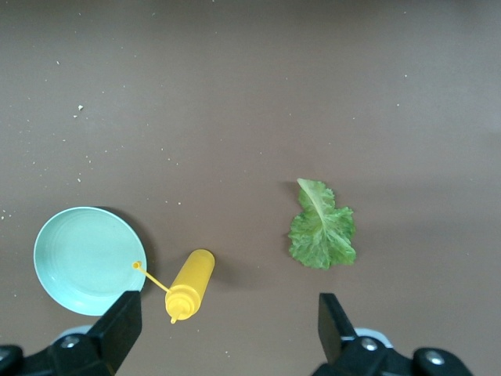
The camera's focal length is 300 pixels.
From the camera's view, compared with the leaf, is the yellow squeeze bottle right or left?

left

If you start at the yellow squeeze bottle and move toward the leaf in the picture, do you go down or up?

up

